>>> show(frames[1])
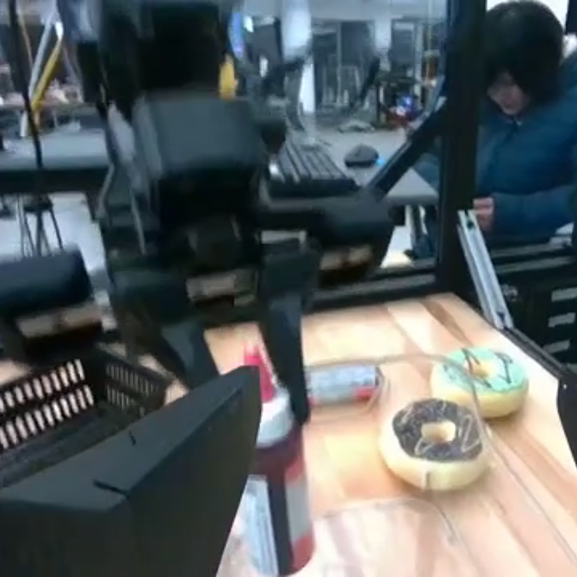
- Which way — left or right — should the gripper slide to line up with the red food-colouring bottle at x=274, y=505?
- left
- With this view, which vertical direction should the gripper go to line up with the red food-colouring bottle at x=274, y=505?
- down
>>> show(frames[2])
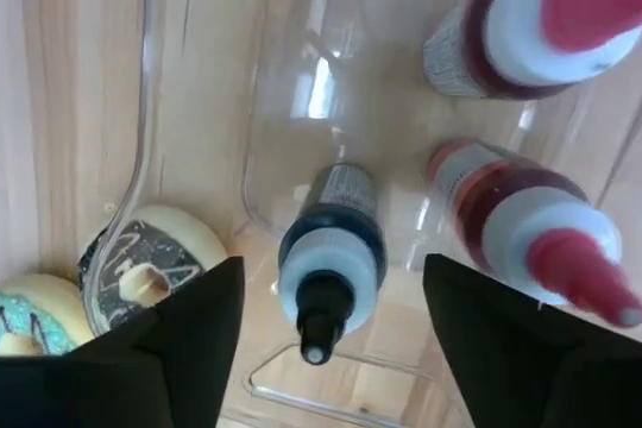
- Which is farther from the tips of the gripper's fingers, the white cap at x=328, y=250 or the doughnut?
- the doughnut
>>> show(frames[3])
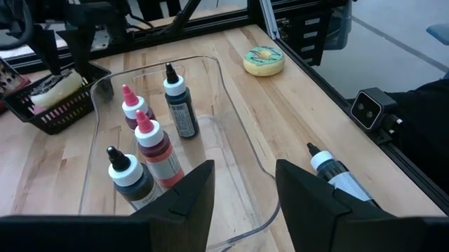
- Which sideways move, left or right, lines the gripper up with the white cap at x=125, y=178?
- left
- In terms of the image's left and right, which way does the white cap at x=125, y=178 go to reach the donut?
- right
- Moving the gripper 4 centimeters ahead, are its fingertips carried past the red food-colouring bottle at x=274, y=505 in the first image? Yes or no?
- no
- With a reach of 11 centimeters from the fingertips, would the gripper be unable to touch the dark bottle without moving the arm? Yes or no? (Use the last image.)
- yes
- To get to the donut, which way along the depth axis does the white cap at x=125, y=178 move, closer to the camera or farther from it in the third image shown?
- farther
